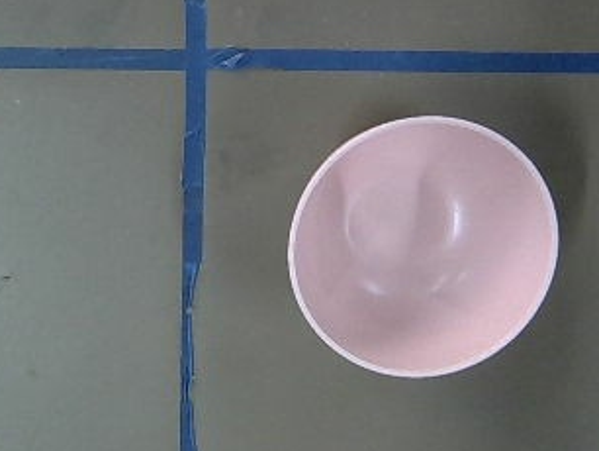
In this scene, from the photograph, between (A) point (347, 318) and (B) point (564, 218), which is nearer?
(A) point (347, 318)

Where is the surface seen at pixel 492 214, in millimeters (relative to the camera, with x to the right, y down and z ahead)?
(92, -5, 442)

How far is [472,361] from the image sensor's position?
0.430 m

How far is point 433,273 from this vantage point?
1.526 ft

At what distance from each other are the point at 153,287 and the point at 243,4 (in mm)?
148

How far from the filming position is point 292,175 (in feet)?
1.483

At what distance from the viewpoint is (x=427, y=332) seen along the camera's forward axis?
0.449 m

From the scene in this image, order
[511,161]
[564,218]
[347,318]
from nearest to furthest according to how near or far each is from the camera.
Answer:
1. [511,161]
2. [347,318]
3. [564,218]

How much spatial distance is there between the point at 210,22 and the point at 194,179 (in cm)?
7.7

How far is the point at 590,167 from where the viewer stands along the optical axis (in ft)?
1.533

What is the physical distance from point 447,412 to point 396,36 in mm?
203

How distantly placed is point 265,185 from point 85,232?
93 mm

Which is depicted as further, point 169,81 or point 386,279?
point 386,279

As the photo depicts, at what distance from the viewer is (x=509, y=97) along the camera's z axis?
1.486 feet

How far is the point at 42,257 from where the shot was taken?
44.9 cm

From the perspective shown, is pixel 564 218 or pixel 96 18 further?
pixel 564 218

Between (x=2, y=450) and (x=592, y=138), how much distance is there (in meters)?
0.345

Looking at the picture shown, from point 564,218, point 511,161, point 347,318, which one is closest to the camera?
point 511,161

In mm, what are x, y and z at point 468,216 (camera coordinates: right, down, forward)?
(83, -4, 453)

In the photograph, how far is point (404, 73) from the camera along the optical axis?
0.444 metres

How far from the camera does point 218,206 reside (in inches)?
17.80

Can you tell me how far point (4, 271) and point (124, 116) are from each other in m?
0.100

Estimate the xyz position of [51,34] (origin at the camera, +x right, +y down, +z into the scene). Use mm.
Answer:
(-117, -91, 420)
